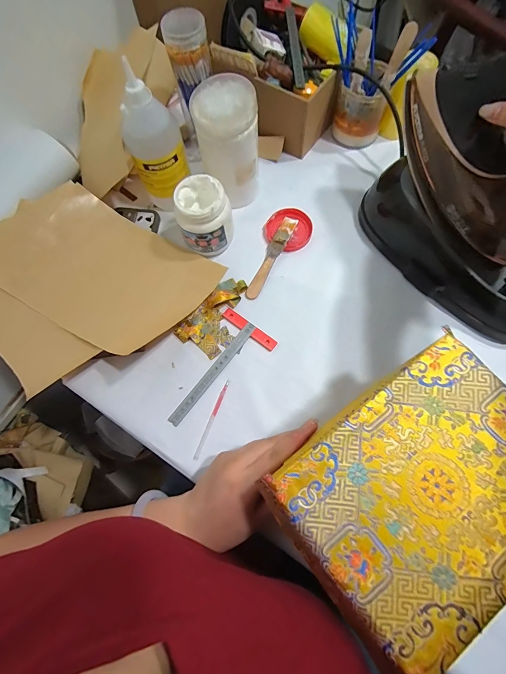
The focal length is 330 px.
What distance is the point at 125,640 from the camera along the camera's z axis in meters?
0.191

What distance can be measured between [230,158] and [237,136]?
3.1 cm

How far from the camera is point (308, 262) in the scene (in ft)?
1.628

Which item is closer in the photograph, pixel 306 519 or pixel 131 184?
pixel 306 519

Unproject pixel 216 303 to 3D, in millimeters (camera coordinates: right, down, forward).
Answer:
(-52, -47, 467)

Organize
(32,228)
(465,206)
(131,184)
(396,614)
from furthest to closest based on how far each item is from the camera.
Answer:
(131,184) → (32,228) → (465,206) → (396,614)

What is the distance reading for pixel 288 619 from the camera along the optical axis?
231mm

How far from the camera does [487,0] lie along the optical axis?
0.781m

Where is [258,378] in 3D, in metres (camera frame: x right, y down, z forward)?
(0.008, 0.056, 0.443)

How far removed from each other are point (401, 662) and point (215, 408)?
29.1 centimetres

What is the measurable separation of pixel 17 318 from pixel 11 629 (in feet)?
1.343

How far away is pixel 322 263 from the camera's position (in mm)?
494

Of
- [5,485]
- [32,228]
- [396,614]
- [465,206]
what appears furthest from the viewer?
[5,485]

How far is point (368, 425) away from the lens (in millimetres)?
245

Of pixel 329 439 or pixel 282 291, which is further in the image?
pixel 282 291

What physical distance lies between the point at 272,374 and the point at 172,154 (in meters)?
0.331

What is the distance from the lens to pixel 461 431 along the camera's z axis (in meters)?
0.240

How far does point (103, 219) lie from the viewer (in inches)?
19.43

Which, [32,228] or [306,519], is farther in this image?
[32,228]

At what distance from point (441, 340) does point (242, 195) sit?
376 mm

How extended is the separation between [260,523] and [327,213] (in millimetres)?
441

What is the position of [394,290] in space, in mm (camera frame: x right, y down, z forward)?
(202, -67, 471)

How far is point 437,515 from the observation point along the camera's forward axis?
0.735ft
